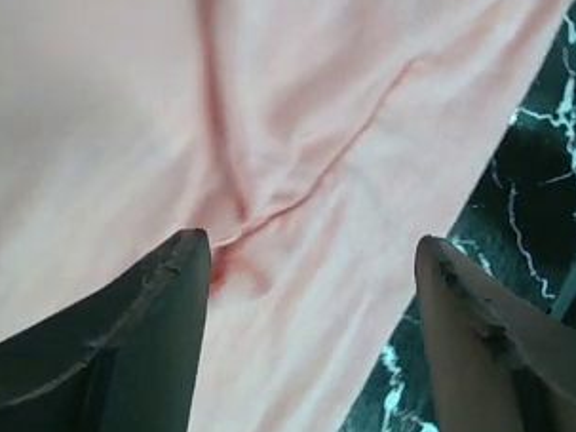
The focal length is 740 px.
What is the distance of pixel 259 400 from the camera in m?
0.26

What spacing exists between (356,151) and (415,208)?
4.6 cm

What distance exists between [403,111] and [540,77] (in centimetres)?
10.0

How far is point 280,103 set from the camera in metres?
0.23

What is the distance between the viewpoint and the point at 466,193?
306 millimetres

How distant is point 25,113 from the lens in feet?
0.57

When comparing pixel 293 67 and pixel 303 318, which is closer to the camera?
pixel 293 67

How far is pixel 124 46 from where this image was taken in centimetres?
18.4

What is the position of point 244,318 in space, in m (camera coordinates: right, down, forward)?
(-0.014, 0.033, 0.243)

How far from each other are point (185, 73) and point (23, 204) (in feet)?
0.17

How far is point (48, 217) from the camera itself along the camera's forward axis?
0.19 meters

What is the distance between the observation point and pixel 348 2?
0.23m

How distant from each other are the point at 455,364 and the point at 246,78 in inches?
4.95

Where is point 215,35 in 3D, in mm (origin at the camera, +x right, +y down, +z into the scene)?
(-20, -49, 199)

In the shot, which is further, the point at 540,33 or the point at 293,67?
the point at 540,33

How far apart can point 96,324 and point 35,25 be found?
0.323ft

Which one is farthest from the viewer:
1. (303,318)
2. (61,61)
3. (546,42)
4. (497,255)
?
(497,255)

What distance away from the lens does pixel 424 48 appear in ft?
0.85

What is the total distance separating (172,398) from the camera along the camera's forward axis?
0.375 ft

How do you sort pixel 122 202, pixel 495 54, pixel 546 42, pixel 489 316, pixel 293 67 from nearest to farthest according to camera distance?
pixel 489 316, pixel 122 202, pixel 293 67, pixel 495 54, pixel 546 42

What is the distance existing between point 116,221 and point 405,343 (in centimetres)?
15.5

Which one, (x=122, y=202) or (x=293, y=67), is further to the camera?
(x=293, y=67)

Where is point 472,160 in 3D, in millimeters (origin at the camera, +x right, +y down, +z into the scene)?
(76, -23, 301)
